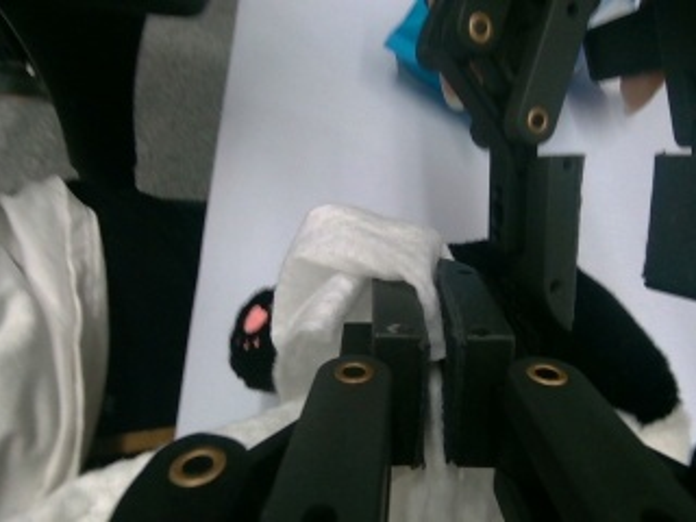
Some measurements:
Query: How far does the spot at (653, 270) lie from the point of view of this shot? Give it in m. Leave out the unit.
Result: 0.138
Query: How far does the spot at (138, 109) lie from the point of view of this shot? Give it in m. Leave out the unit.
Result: 1.226
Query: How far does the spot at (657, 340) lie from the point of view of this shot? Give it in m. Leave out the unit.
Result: 0.275
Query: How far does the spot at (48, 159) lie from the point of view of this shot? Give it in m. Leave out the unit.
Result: 1.143
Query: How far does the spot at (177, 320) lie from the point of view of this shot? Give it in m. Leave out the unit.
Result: 0.347
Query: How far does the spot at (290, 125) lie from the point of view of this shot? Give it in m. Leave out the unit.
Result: 0.331
